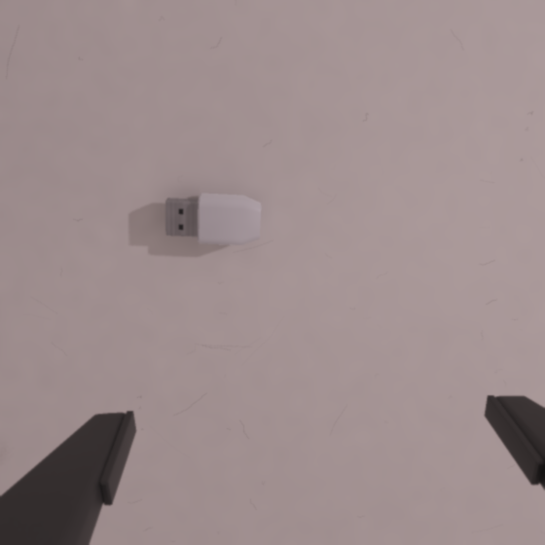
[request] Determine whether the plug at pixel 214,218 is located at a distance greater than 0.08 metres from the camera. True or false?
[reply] true
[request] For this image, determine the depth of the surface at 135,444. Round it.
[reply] 0.21 metres
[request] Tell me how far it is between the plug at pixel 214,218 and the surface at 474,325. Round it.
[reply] 0.11 metres
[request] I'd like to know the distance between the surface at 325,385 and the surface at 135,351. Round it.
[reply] 0.08 metres
